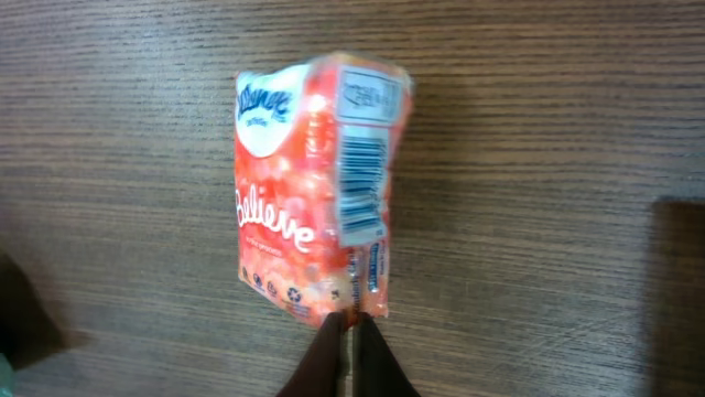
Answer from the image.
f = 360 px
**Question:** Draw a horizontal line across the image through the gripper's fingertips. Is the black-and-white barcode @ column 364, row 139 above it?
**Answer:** Yes.

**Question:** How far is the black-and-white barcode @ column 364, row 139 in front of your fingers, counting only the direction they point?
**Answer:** 0.6 inches.

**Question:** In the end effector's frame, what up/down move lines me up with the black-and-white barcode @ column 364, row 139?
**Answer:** Up 1.9 inches.

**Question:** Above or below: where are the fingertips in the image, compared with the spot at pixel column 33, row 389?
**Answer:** Above.

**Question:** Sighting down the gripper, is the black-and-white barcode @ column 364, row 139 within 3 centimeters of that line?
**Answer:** No.

